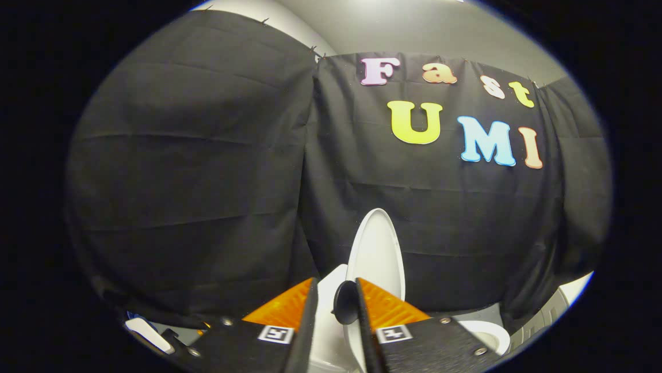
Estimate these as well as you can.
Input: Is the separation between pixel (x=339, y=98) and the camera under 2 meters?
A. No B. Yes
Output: B.
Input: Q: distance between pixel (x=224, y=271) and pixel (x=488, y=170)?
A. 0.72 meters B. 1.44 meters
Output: B.
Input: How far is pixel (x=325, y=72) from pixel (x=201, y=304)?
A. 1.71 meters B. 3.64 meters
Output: A.
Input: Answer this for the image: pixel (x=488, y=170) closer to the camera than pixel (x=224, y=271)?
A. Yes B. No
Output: B.
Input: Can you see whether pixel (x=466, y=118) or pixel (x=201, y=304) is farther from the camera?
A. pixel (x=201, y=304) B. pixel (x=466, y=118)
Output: B.
